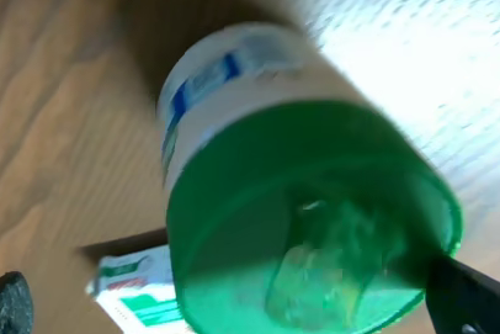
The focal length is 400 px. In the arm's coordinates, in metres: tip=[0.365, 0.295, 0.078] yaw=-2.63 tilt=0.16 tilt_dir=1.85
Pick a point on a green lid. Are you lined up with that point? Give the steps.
Green lid: pixel (310, 229)
Spot straight below the gripper: (219, 300)
Error right in the picture ≈ 0.019 m
Error up in the picture ≈ 0.023 m
Picture right, in the arm's axes = (cos(yaw), sin(yaw)) = (cos(-2.63), sin(-2.63)) = (-0.872, -0.490)
Picture up, in the arm's axes = (-sin(yaw), cos(yaw)) = (0.490, -0.872)
Move = error right × picture right + error up × picture up = 0.019 × (-0.872, -0.490) + 0.023 × (0.490, -0.872) = (-0.005, -0.029) m
Goal = tip + move = (0.365, 0.295) + (-0.005, -0.029) = (0.360, 0.266) m
Distance to move = √((-0.005)² + (-0.029)²) = 0.029 m
Lined up (within 0.02 m)? 0.029 ≥ 0.02, so no
